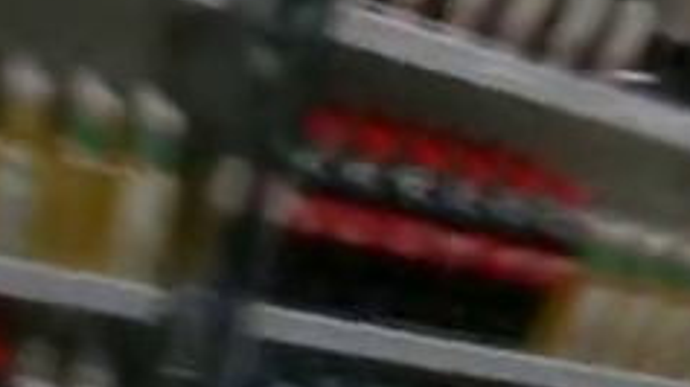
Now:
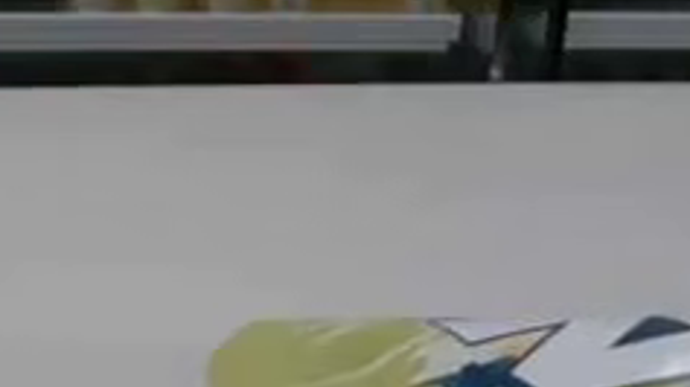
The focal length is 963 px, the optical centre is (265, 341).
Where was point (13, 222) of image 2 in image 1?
out of view
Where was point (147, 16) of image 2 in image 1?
out of view
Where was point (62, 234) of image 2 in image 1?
out of view
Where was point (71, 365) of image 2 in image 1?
out of view
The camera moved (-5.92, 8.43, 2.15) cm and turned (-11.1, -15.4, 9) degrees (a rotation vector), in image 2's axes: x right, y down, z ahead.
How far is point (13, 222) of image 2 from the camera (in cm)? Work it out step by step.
Match in image 1: out of view, so can't triangulate
Depth ≈ 41.1 cm
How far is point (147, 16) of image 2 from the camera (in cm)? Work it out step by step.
Match in image 1: out of view, so can't triangulate
Depth ≈ 103.7 cm
